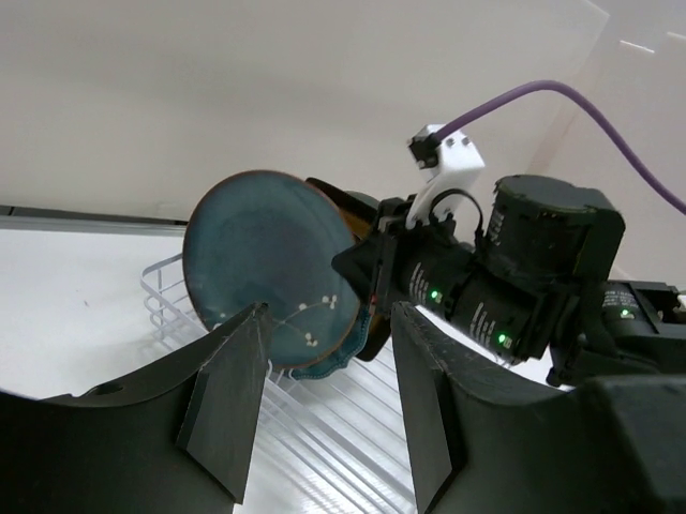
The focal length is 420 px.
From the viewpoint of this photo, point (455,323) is 299mm away.
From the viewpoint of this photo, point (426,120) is 795mm away.
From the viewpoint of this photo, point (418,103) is 765mm away.
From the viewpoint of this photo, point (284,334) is 466mm away.
